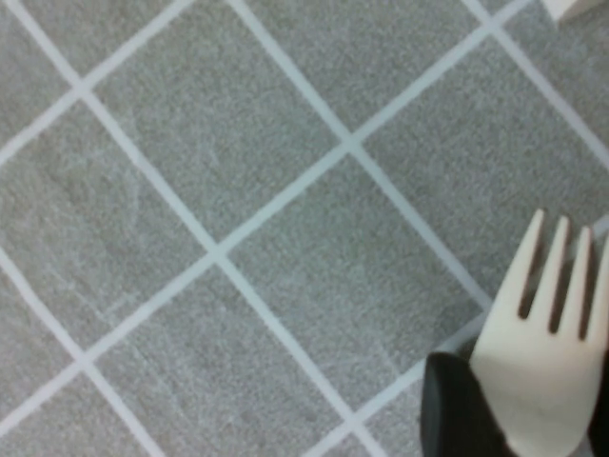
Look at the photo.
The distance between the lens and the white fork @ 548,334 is 4.6 in.
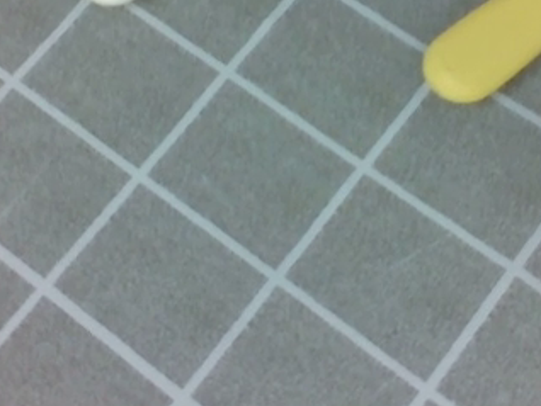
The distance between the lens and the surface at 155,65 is 11.5 in.
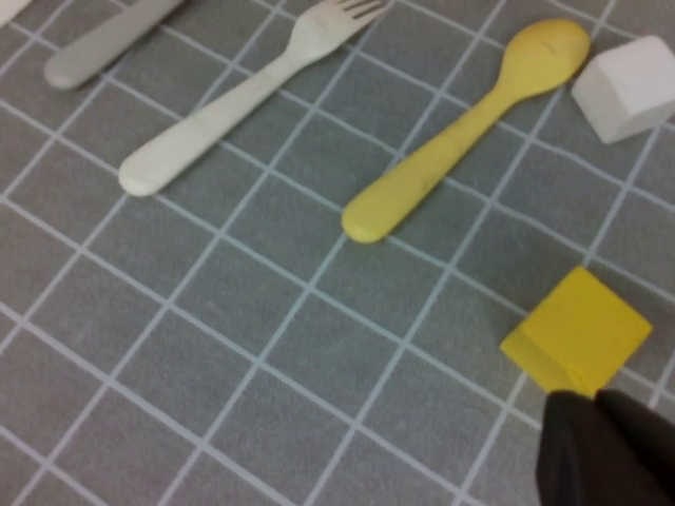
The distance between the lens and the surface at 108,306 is 11.0 in.
